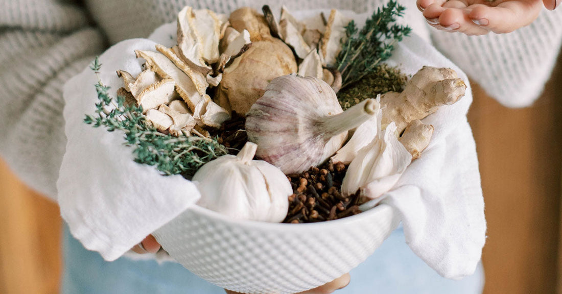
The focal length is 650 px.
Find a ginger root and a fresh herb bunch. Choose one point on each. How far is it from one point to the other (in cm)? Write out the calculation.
Ginger root: pixel (422, 96), depth: about 44.6 cm
Fresh herb bunch: pixel (150, 138), depth: about 40.9 cm
Offset across the image: about 18.3 cm
Depth offset = 44.6 - 40.9 = 3.7 cm
Distance = sqrt(offset across the image^2 + depth offset^2) = sqrt(18.3^2 + 3.7^2) = 18.7 cm
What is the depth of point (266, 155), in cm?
41.9
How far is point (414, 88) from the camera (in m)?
0.451
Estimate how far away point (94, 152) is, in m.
0.398
